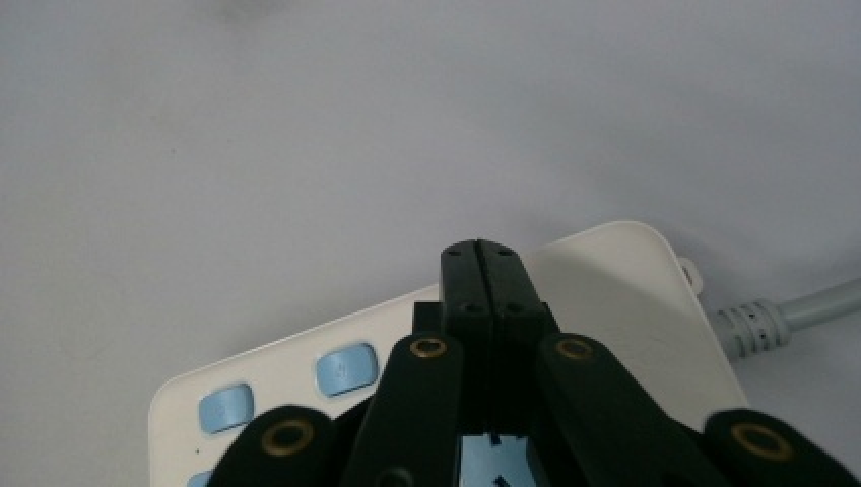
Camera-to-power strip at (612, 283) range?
Approx. 4.2 inches
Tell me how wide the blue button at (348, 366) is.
Approx. 0.4 inches
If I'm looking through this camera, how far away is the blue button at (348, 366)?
Approx. 4.8 inches
